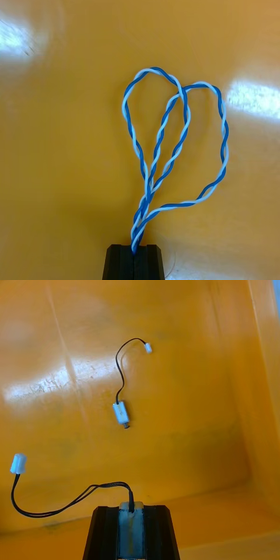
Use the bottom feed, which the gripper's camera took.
Is the surface at 163,467 further back in the scene than the surface at 153,288? Write 1 for yes and 0 for no.
Answer: 1
Determine whether the surface at 172,319 or the white plug located at 17,464 is closer to the camera.
Answer: the surface at 172,319
If you stretched a string from the white plug located at 17,464 straight to the surface at 172,319, how long would it be? No need to be exact.
Answer: roughly 22 cm
Say the depth of the surface at 86,466. No need to be exact.
Answer: roughly 25 cm
What's the camera's distance to the surface at 144,350? No need to be exact.
Answer: roughly 22 cm
